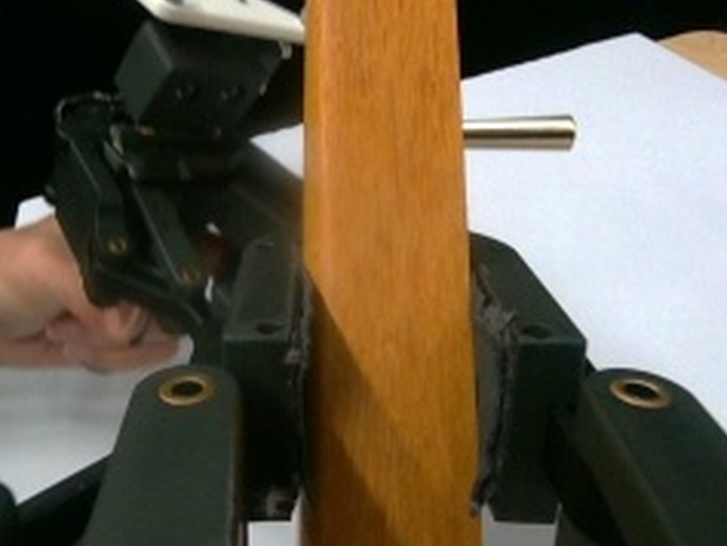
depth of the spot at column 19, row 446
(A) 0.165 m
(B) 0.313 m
B
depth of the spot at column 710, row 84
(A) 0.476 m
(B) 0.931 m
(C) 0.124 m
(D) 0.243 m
A
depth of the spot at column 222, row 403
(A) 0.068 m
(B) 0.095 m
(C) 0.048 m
A
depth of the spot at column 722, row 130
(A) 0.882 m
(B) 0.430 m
B
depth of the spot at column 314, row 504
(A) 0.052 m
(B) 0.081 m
B
